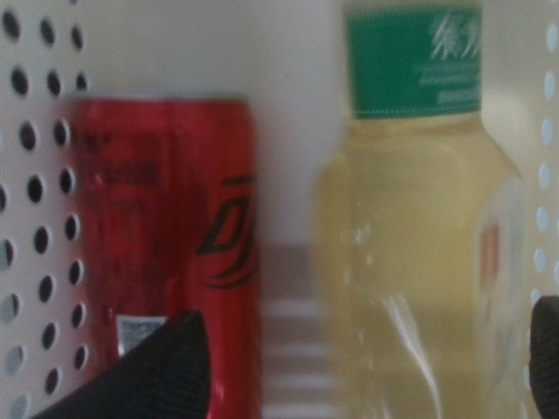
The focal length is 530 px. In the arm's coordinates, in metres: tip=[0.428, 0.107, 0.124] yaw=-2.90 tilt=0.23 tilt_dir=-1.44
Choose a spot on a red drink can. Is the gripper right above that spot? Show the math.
Red drink can: at (171, 221)
Where the gripper would land: (363, 256)
Offset right in the image ≈ -0.066 m
Offset up in the image ≈ 0.020 m
Image right, in the arm's axes = (cos(yaw), sin(yaw)) = (cos(-2.90), sin(-2.90)) = (-0.971, -0.239)
Image up, in the arm's axes = (-sin(yaw), cos(yaw)) = (0.239, -0.971)
Move = offset right × image right + offset up × image up = -0.066 × (-0.971, -0.239) + 0.020 × (0.239, -0.971) = (0.069, -0.004) m
New position = tip + move = (0.428, 0.107) + (0.069, -0.004) = (0.497, 0.103) m
Length of the move = √(0.069² + (-0.004)²) = 0.069 m
Lined up (within 0.02 m)? 0.069 ≥ 0.02, so no
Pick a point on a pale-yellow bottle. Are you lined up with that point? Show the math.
Pale-yellow bottle: at (422, 243)
Where the gripper would land: (363, 256)
Offset right in the image ≈ 0.023 m
Offset up in the image ≈ 0.006 m
Image right, in the arm's axes = (cos(yaw), sin(yaw)) = (cos(-2.90), sin(-2.90)) = (-0.971, -0.239)
Image up, in the arm's axes = (-sin(yaw), cos(yaw)) = (0.239, -0.971)
Move = offset right × image right + offset up × image up = 0.023 × (-0.971, -0.239) + 0.006 × (0.239, -0.971) = (-0.021, -0.011) m
New position = tip + move = (0.428, 0.107) + (-0.021, -0.011) = (0.407, 0.096) m
Length of the move = √((-0.021)² + (-0.011)²) = 0.024 m
Lined up (within 0.02 m)? 0.024 ≥ 0.02, so no
